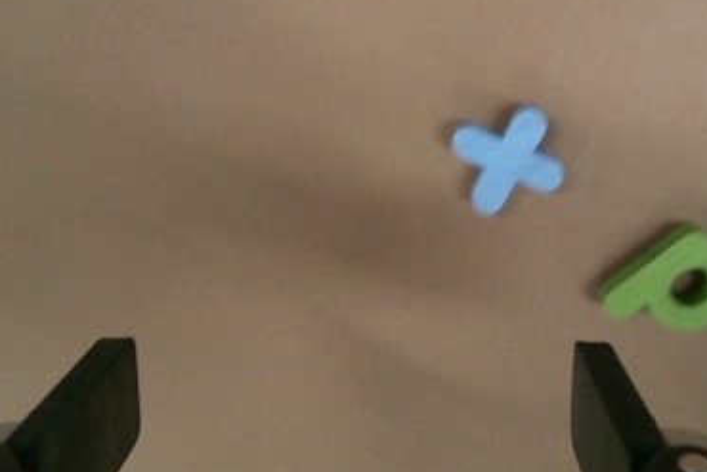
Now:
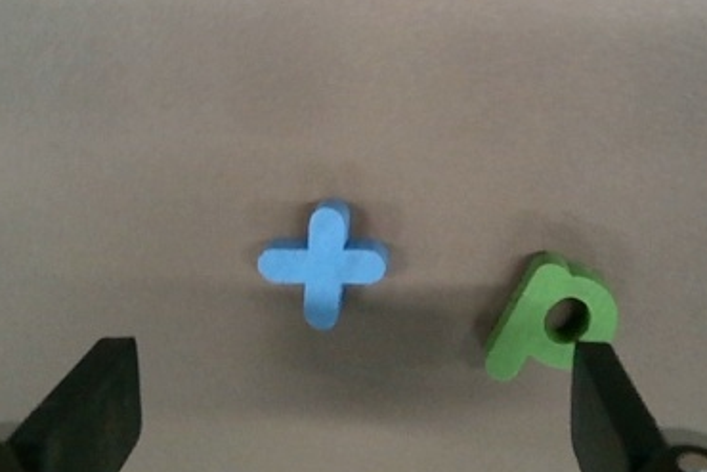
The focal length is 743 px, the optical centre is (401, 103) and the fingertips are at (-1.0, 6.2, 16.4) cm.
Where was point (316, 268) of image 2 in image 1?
[502, 159]
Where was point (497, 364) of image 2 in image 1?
[615, 303]
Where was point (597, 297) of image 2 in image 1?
out of view
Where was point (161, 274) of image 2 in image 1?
[360, 115]
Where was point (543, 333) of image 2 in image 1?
[666, 291]
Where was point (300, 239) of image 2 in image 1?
[498, 130]
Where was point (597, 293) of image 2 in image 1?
out of view
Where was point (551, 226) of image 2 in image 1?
[706, 202]
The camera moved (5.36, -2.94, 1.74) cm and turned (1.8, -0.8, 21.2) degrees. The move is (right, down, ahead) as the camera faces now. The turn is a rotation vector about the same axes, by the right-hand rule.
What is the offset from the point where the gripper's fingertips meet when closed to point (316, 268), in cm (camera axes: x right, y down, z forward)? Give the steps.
Same point in image 1: (502, 159)
Lens distortion: small
Corrected for the turn = (502, 159) rotated by (-1.8, 0.8, -21.2) degrees = (530, 140)
Parallax in x = 530 - 316 = 214 px
Pixels from centre = 530 - 401 = 129 px
Depth = (focal length * move right - pixels from centre * move ahead) / parallax = (743 * 5.36 - 129 * 1.74) / 214 = (3982.48 - 224.46) / 214 = 3758.02 / 214 = 17.6 cm
Right of the camera = (x - centre x) * depth / focal length = (316 - 401) * 17.6 / 743 = -2.0 cm
Down from the camera = (y - centre y) * depth / focal length = (268 - 103) * 17.6 / 743 = 3.9 cm
From the fingertips = (right, down, depth) - fingertips = (-2.0, 3.9, 17.6) - (-1.0, 6.2, 16.4) = (-1.0, -2.3, 1.2) cm
Between the fingers? no
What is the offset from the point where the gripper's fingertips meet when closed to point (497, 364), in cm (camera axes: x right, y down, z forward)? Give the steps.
Same point in image 1: (615, 303)
Lens distortion: small
Corrected for the turn = (615, 303) rotated by (-1.8, 0.8, -21.2) degrees = (691, 234)
Parallax in x = 691 - 497 = 194 px
Pixels from centre = 691 - 401 = 290 px
Depth = (focal length * move right - pixels from centre * move ahead) / parallax = (743 * 5.36 - 290 * 1.74) / 194 = (3982.48 - 504.6) / 194 = 3477.88 / 194 = 17.9 cm
Right of the camera = (x - centre x) * depth / focal length = (497 - 401) * 17.9 / 743 = 2.3 cm
Down from the camera = (y - centre y) * depth / focal length = (364 - 103) * 17.9 / 743 = 6.3 cm
From the fingertips = (right, down, depth) - fingertips = (2.3, 6.3, 17.9) - (-1.0, 6.2, 16.4) = (3.3, 0.1, 1.5) cm
Between the fingers? maybe
